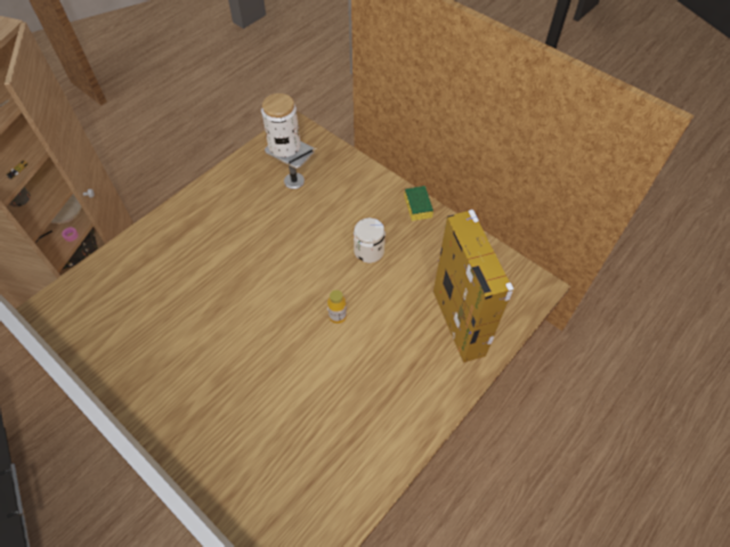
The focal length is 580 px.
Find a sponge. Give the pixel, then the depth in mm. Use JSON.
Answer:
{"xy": [419, 203], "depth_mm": 1589}

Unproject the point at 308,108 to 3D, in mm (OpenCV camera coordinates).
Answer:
(-270, -788, 2791)

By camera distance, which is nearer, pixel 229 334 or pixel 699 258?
pixel 229 334

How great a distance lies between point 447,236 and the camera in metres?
1.249

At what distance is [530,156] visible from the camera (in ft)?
5.539

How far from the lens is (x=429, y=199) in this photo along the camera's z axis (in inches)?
62.83

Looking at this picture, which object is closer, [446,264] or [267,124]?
[446,264]

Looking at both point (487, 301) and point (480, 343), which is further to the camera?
point (480, 343)

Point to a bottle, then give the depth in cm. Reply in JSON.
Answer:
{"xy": [337, 307], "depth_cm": 136.3}

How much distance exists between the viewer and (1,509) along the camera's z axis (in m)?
1.432

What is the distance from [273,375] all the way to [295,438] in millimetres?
159

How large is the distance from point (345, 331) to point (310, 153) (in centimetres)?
49.4

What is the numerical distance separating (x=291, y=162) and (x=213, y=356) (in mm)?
538

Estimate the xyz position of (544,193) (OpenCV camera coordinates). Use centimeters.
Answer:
(53.7, -24.0, 174.5)

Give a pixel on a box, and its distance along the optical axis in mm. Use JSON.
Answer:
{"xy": [470, 286], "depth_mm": 1184}

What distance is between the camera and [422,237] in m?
1.568

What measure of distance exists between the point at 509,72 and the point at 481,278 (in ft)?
2.297

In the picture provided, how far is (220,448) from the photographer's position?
1.258 m

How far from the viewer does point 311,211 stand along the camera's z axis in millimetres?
1617

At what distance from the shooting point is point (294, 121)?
147.6 centimetres

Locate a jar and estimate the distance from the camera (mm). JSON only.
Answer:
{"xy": [281, 124], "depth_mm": 1453}
